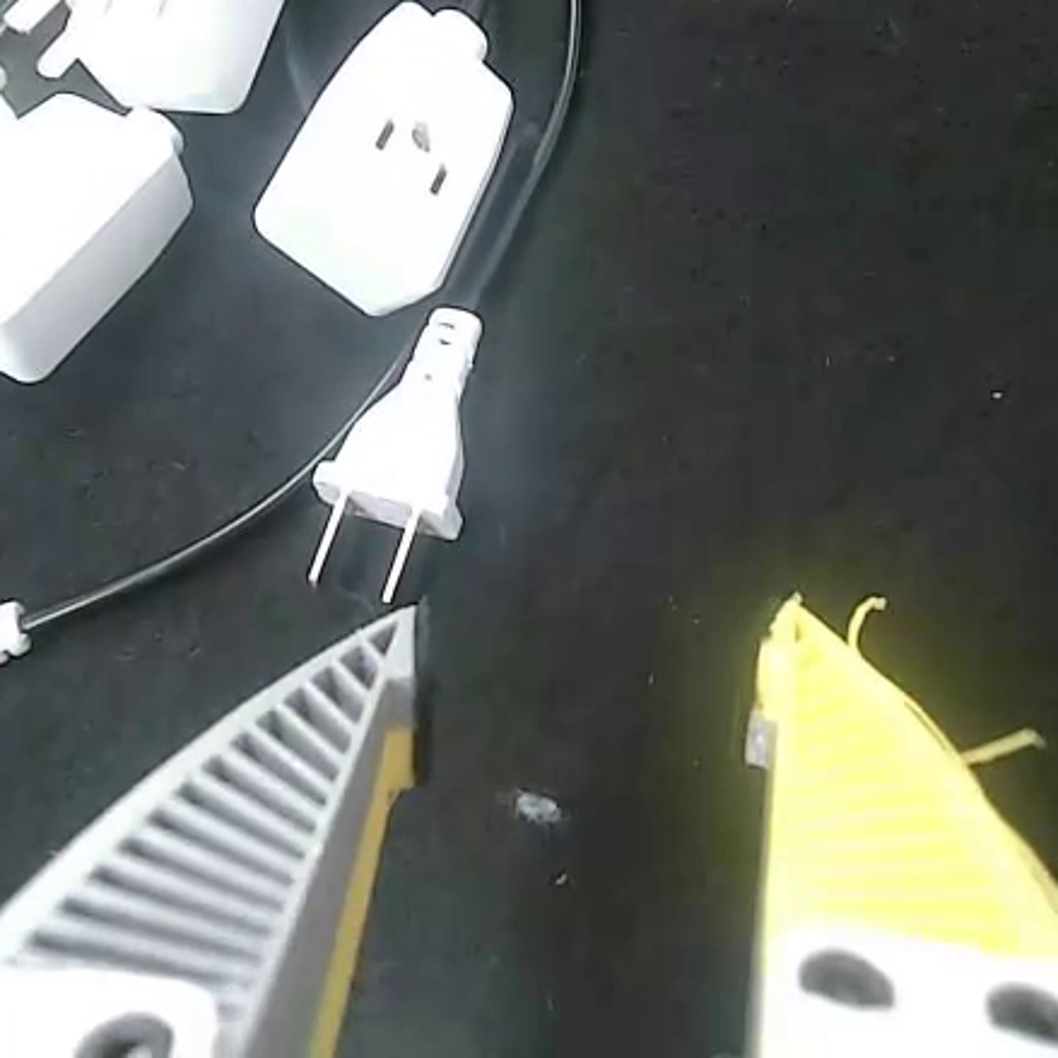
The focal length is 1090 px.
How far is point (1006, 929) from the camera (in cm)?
8.3
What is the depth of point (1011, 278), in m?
0.20
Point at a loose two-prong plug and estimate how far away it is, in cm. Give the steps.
Pixel: (391, 463)
Opposite edges: (341, 448), (463, 460)
Size in pixels = √((463 − 341)² + (460 − 448)²) = 123 px
True size ≈ 2.0 cm
Distance from the camera = focal length × true size ÷ size in pixels = 1090 × 2.0 ÷ 123 = 17.7 cm
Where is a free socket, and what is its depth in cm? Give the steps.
Pixel: (384, 155)
Opposite edges: (315, 106), (479, 199)
Size in pixels = √((479 − 315)² + (199 − 106)²) = 189 px
True size ≈ 3.2 cm
Distance from the camera = focal length × true size ÷ size in pixels = 1090 × 3.2 ÷ 189 = 18.5 cm
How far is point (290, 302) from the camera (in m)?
0.20
